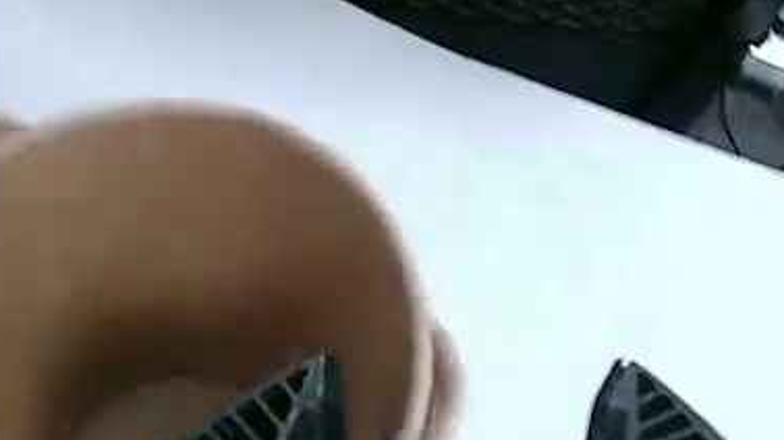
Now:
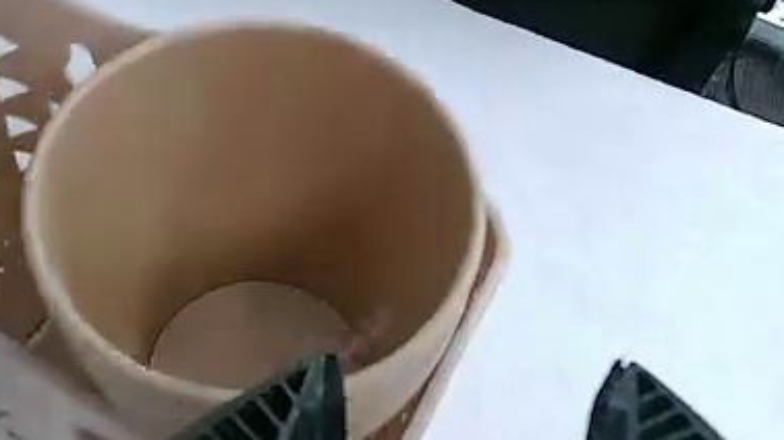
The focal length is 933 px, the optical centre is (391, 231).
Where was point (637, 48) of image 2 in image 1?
[629, 85]
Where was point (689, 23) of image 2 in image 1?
[682, 61]
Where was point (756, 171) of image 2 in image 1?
[757, 223]
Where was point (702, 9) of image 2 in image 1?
[694, 46]
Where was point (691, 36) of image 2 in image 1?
[684, 73]
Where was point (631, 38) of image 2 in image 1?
[623, 75]
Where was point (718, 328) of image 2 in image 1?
[722, 394]
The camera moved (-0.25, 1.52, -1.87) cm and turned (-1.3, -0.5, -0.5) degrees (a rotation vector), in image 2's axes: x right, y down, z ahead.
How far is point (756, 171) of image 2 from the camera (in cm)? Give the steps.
In image 1: (757, 223)
Lens distortion: small
Without the rotation = (757, 223) rotated by (1.3, 0.5, 0.5) degrees = (767, 205)
Parallax in y = 205 - 171 = 34 px
Pixels from centre = 205 - 231 = -26 px
Depth = (focal length × move down - pixels from centre × move ahead) / parallax = (933 × 1.52 - (-26) × (-1.87)) / 34 = (1418.16 - 48.62) / 34 = 1369.54 / 34 = 40.3 cm
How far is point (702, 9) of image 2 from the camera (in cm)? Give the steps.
In image 1: (694, 46)
Lens distortion: small
Without the rotation = (694, 46) rotated by (1.3, 0.5, 0.5) degrees = (706, 26)
Parallax in y = 26 - 9 = 17 px
Pixels from centre = 26 - 231 = -205 px
Depth = (focal length × move down - pixels from centre × move ahead) / parallax = (933 × 1.52 - (-205) × (-1.87)) / 17 = (1418.16 - 383.35) / 17 = 1034.81 / 17 = 60.9 cm
